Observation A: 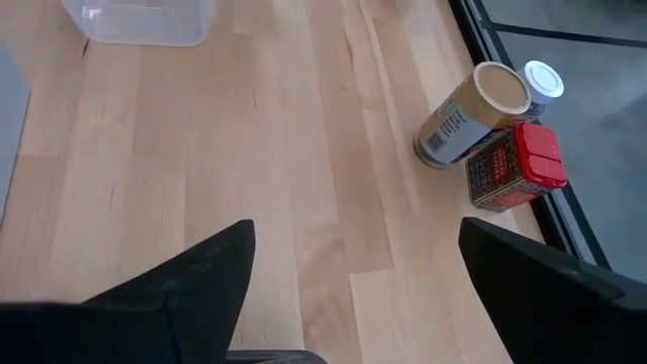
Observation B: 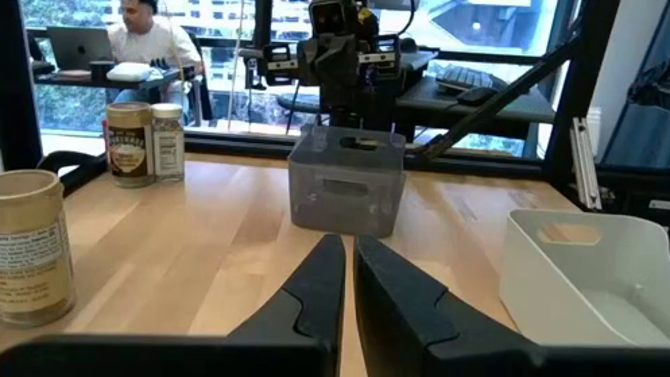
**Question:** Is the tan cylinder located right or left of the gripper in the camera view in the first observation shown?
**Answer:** right

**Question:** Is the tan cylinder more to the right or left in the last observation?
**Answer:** left

